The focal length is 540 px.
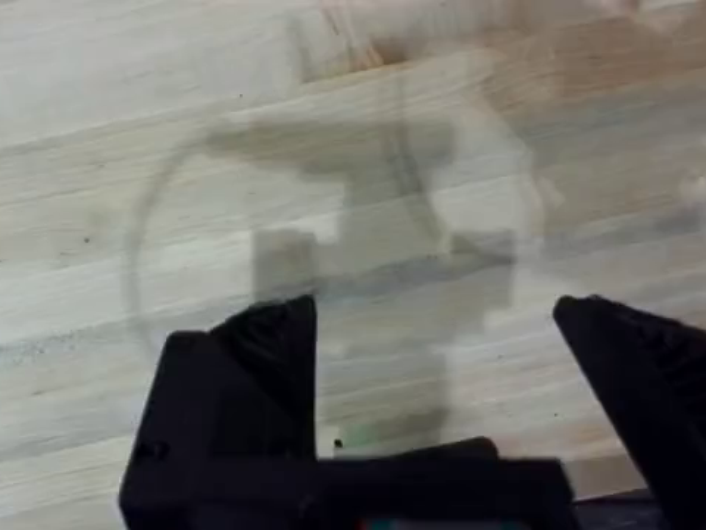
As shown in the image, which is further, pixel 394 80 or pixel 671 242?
pixel 671 242

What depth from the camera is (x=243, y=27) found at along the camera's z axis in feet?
1.20

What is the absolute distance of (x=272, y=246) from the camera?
391 mm

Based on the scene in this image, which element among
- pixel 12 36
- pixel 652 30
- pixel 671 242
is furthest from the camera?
pixel 671 242

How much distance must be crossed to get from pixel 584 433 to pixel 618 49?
11.28 inches

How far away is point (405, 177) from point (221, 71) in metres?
0.15

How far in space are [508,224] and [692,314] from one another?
0.16m

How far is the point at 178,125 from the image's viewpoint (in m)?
0.37

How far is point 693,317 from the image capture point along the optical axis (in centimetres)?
42.5

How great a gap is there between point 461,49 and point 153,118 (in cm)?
22.0

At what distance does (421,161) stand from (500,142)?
0.06 meters

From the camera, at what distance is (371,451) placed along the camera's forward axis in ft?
1.39

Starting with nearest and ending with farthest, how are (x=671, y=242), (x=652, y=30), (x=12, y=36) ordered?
(x=12, y=36) < (x=652, y=30) < (x=671, y=242)

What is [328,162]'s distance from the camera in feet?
1.26

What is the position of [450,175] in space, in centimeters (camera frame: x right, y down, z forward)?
(7.0, -6.4, 39.4)

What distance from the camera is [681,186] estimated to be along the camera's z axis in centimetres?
40.8

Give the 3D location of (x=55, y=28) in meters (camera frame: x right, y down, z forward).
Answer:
(-0.204, -0.162, 0.356)

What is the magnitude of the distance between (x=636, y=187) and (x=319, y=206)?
0.23 metres

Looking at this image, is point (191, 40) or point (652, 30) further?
point (652, 30)

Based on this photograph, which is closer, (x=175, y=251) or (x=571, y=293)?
(x=175, y=251)

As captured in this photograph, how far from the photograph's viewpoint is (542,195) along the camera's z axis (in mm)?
401

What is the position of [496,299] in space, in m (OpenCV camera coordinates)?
(0.107, 0.026, 0.411)

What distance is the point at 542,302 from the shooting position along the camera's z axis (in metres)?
0.41
